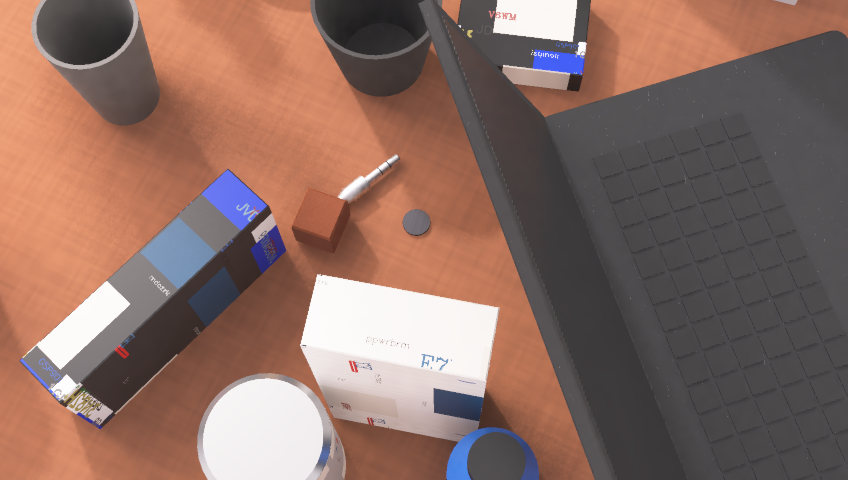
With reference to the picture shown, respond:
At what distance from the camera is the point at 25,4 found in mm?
836

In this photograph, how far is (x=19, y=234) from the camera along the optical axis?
773 mm

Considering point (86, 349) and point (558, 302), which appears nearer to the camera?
point (558, 302)

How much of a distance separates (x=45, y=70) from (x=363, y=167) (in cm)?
24.6

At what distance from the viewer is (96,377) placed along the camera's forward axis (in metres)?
0.66

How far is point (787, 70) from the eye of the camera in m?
0.80

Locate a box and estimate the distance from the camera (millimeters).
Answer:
(399, 356), 550 millimeters

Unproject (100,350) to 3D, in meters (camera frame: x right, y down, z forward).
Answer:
(-0.190, 0.065, 0.658)

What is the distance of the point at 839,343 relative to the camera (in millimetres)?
726

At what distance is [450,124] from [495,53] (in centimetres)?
5.9

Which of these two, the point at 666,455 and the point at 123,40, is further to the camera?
the point at 123,40

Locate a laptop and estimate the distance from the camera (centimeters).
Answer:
(682, 256), 74.8 centimeters

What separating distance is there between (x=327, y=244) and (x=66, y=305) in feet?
0.59

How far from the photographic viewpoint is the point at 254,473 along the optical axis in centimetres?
60.7

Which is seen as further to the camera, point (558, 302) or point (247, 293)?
point (247, 293)

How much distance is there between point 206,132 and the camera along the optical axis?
0.80m

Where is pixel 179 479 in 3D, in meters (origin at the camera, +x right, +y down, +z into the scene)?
(-0.156, 0.153, 0.715)

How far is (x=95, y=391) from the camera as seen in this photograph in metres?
0.68

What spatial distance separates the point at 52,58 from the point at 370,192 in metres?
0.23
